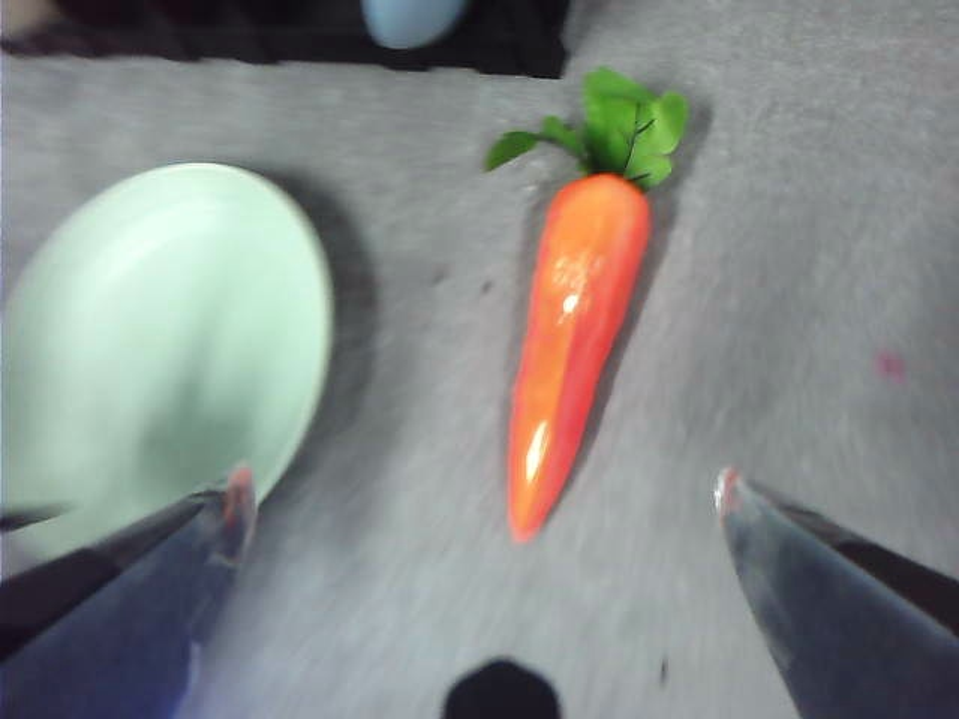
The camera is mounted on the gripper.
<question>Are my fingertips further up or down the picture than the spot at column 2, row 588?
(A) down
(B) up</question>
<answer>(B)</answer>
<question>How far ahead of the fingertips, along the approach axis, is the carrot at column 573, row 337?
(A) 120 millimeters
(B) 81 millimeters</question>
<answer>(A)</answer>
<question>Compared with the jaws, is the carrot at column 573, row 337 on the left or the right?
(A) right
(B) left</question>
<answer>(A)</answer>
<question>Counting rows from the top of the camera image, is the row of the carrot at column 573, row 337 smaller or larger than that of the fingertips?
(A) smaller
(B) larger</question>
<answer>(A)</answer>
